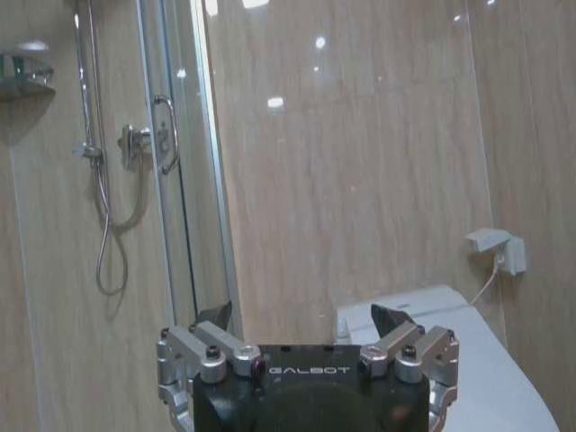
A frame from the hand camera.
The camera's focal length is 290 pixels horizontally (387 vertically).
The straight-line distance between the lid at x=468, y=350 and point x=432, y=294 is 16.9 centimeters.
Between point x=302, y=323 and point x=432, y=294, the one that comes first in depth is point x=432, y=294.
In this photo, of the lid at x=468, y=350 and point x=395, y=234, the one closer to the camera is the lid at x=468, y=350.
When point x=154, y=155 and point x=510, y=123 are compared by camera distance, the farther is point x=510, y=123.
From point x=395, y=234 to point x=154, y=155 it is 89.3 centimeters.
